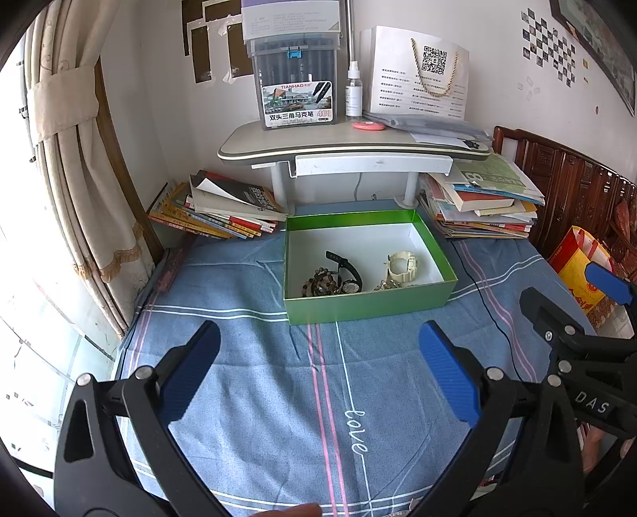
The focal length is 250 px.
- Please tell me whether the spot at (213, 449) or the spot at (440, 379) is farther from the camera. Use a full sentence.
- In terms of distance to the camera, between the spot at (213, 449) and the spot at (440, 379) the larger belongs to the spot at (213, 449).
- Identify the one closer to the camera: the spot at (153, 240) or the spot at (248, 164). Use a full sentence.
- Of the spot at (153, 240) and the spot at (248, 164), the one in front from the camera's view is the spot at (248, 164).
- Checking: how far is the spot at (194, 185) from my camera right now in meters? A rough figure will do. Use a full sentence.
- The range from the camera to the spot at (194, 185) is 0.45m.
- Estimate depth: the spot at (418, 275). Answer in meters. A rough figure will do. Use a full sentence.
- The estimated depth of the spot at (418, 275) from the camera is 0.45m.
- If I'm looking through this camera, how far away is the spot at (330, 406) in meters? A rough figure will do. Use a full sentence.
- The distance between the lens and the spot at (330, 406) is 0.29m.
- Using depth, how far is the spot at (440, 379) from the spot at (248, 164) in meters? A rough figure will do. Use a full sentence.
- The spot at (248, 164) lies at a distance from the spot at (440, 379) of about 0.34m.
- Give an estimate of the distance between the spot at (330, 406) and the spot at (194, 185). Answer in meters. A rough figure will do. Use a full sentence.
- A straight line from the spot at (330, 406) to the spot at (194, 185) would be 0.48m long.
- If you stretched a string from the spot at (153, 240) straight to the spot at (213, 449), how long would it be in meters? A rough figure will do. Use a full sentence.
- Taking depth into account, the spot at (153, 240) and the spot at (213, 449) are 0.45m apart.
